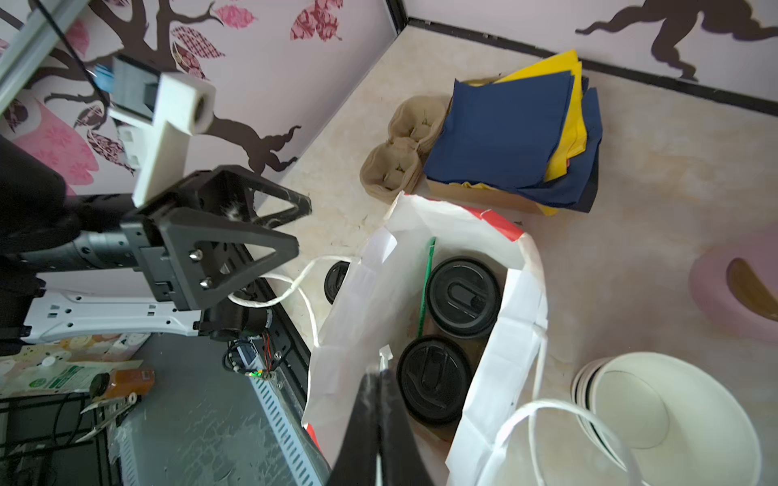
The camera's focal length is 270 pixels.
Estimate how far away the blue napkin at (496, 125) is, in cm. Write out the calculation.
Physical span ≈ 18.6 cm
Edge pixels: (448, 115), (559, 138)
Span in pixels = sqrt((559 - 448)^2 + (138 - 115)^2) = 113 px
Depth = focal length * physical span / span in pixels = 270 * 18.6 / 113 = 44.4 cm
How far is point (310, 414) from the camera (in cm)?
22.2
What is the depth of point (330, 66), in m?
0.73
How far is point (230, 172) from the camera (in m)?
0.24
